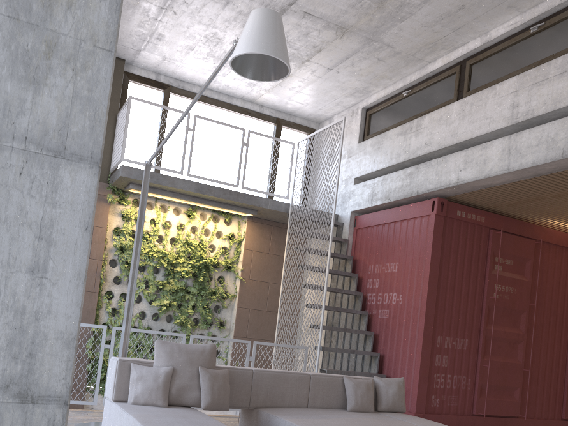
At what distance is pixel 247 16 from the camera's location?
25.0 ft

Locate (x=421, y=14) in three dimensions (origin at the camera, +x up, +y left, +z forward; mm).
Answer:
(2331, -1635, 7204)

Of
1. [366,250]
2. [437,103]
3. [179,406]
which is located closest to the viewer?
[179,406]

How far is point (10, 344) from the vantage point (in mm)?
1543

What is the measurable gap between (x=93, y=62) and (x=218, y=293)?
7843 mm

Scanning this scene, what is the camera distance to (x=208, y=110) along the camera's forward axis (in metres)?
9.88

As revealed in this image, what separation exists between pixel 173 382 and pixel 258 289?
5198 millimetres

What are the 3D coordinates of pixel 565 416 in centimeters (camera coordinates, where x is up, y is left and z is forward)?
(-311, -435, 836)

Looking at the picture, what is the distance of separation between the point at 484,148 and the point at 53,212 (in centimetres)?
619

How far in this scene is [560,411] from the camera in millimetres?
8383

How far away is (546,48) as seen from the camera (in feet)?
21.8

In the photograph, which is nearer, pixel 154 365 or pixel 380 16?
pixel 154 365

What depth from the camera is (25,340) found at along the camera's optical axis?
1.56 meters

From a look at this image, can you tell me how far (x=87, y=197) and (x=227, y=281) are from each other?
7.95 m

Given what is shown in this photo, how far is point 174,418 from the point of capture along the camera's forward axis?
3852 millimetres

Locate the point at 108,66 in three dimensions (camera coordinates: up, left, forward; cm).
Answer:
(44, 54, 180)

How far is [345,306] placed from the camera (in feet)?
29.0

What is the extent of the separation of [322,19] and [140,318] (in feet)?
17.1

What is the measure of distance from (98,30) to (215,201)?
23.4 feet

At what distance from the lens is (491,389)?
25.4 ft

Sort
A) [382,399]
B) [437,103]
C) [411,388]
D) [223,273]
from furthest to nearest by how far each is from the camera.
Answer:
[223,273] > [437,103] > [411,388] > [382,399]

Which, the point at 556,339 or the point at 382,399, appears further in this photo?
the point at 556,339
